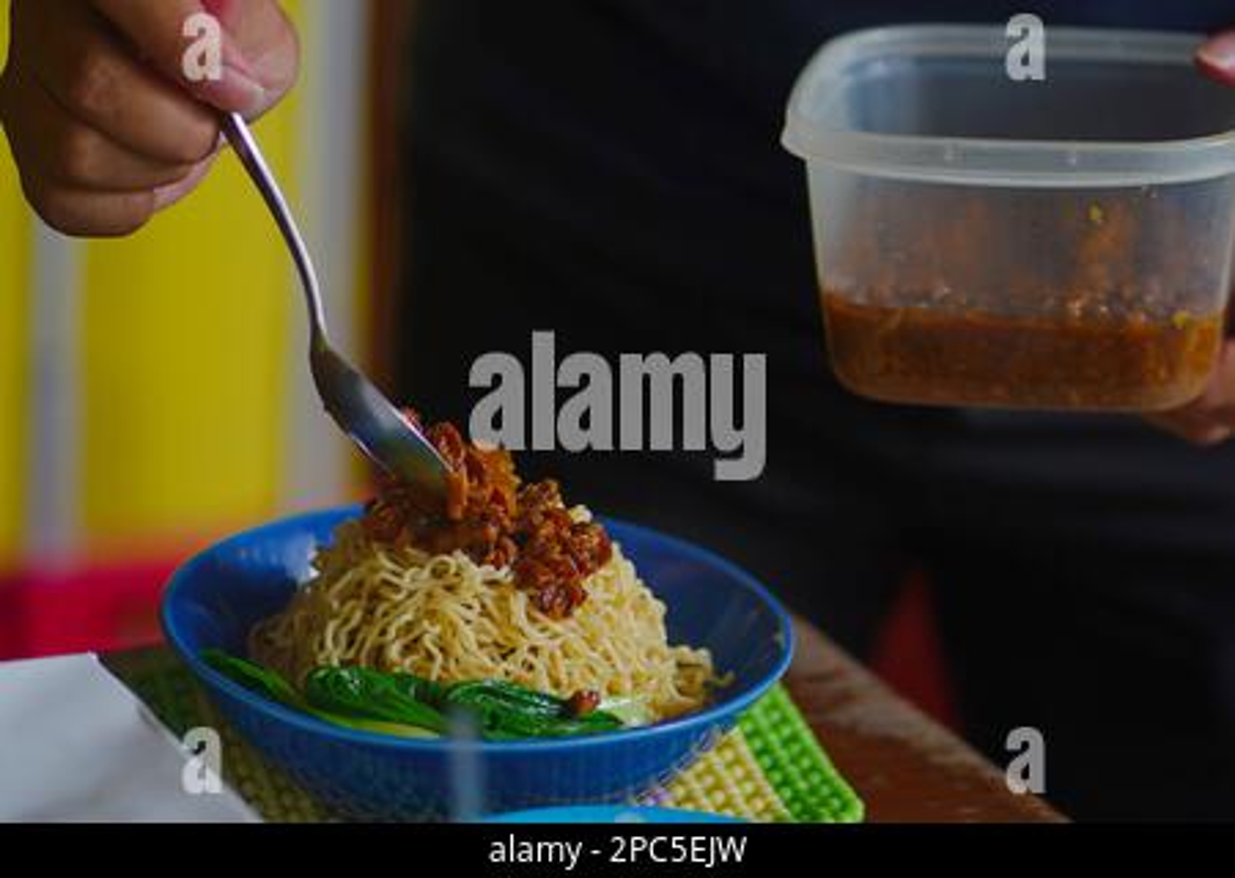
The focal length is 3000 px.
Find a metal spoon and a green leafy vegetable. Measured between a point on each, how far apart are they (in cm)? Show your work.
Metal spoon: pixel (330, 363), depth ≈ 97.6 cm
Green leafy vegetable: pixel (426, 701), depth ≈ 92.7 cm
Gap across the image ≈ 11.1 cm
Depth gap = 97.6 - 92.7 = 4.9 cm
Straight-line distance = sqrt(gap across the image^2 + depth gap^2) = sqrt(11.1^2 + 4.9^2) = 12.1 cm
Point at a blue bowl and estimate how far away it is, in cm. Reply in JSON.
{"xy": [470, 766], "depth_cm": 88.3}
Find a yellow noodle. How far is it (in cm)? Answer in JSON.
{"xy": [481, 626], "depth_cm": 95.2}
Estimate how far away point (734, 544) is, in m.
1.29
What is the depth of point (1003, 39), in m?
1.13
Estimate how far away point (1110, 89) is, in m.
1.12
